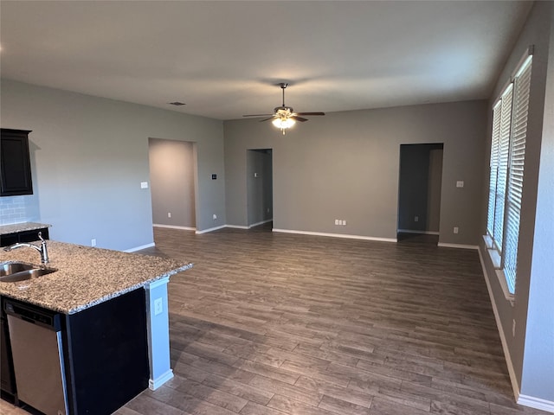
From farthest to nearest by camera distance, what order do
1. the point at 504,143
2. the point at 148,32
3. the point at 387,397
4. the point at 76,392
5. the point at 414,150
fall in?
1. the point at 414,150
2. the point at 504,143
3. the point at 148,32
4. the point at 387,397
5. the point at 76,392

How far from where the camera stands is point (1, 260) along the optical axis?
2.63m

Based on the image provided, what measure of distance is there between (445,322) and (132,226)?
5.33m

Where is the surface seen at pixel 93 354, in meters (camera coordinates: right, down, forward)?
(-1.12, 0.89, 2.06)

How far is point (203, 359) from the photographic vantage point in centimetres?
284

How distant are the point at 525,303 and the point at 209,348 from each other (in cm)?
244

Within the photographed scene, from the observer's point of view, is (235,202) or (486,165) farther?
(235,202)

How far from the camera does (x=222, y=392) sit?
244cm

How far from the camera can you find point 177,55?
356 centimetres

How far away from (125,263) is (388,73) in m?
3.72

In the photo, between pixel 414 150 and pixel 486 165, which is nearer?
pixel 486 165

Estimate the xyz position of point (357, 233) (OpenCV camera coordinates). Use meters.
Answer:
(1.76, 0.56, 7.46)

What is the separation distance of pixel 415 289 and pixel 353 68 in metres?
2.88

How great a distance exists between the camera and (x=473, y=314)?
3.64 metres

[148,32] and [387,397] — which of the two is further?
[148,32]

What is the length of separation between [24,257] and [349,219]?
5979mm

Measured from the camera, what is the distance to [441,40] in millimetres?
3152

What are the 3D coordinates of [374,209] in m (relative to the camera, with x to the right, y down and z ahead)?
(2.07, 0.05, 7.22)

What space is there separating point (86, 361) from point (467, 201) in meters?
6.55

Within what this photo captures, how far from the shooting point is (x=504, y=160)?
3773mm

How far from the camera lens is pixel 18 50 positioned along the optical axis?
3363 mm

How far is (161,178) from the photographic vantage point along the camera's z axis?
877cm

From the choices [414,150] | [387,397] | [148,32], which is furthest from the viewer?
[414,150]
